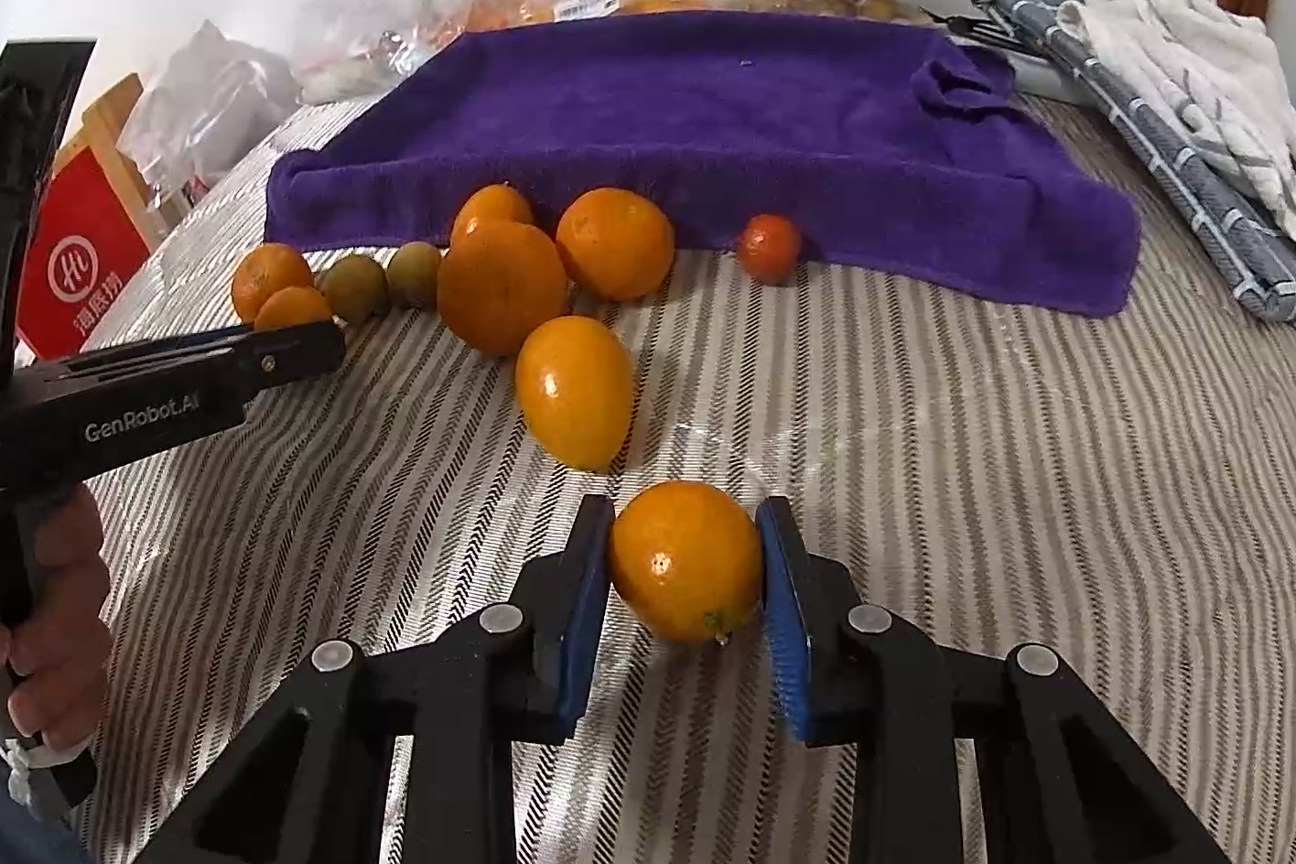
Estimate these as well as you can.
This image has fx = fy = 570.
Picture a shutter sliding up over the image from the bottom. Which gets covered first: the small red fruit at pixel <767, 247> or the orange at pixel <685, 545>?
the orange
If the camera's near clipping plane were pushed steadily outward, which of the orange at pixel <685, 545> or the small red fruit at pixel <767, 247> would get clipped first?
the orange
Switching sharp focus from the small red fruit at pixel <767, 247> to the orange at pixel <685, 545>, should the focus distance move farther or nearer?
nearer
